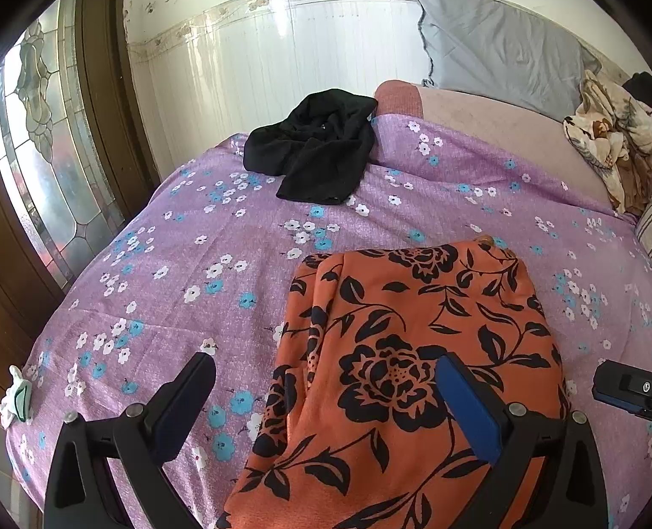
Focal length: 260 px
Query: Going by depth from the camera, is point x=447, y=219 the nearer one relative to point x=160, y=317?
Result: No.
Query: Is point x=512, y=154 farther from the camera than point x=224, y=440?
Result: Yes.
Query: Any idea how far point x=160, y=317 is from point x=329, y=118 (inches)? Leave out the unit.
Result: 21.7
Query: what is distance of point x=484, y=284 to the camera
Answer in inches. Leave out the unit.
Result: 8.2
